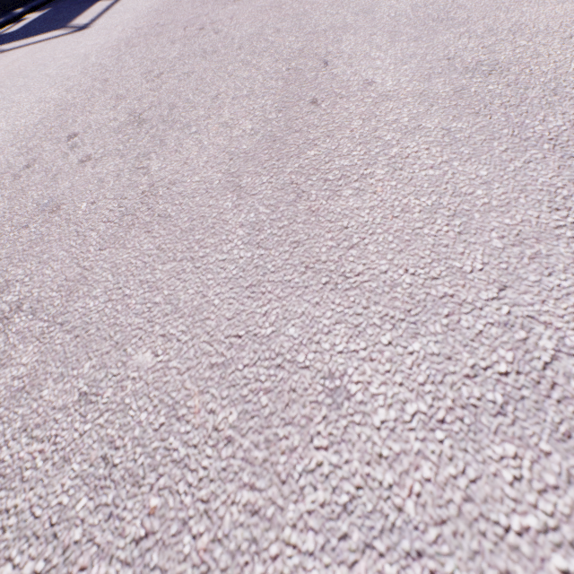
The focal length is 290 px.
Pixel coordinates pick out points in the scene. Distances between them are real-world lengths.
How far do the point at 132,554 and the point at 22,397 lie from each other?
15.4 inches

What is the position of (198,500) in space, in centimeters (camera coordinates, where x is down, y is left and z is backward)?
(32, 13, -43)

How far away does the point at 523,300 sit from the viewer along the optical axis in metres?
0.50

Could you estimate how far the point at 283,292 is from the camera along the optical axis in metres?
0.60

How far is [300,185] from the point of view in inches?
31.4

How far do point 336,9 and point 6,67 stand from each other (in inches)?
106

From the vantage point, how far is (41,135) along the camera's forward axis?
136cm

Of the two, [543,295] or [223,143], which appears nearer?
[543,295]

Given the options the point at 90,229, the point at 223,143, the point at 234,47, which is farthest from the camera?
the point at 234,47

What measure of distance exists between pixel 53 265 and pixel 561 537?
1134 millimetres

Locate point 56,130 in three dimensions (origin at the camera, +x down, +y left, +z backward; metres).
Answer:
(-0.75, 1.10, -1.37)

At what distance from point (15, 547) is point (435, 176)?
107cm

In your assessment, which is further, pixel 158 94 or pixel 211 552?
pixel 158 94

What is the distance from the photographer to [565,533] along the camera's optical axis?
339 mm

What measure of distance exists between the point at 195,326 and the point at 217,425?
204 millimetres

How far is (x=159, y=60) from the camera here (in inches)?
66.9

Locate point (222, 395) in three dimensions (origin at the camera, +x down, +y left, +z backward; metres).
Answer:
(0.19, 0.11, -0.51)

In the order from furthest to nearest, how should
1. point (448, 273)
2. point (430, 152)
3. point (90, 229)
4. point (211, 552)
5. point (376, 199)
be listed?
point (90, 229) → point (430, 152) → point (376, 199) → point (448, 273) → point (211, 552)

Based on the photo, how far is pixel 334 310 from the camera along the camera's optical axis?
1.84ft

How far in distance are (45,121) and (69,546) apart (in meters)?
1.85

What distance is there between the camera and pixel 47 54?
7.75 feet

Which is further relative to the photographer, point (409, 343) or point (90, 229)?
point (90, 229)

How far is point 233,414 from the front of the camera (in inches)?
19.1
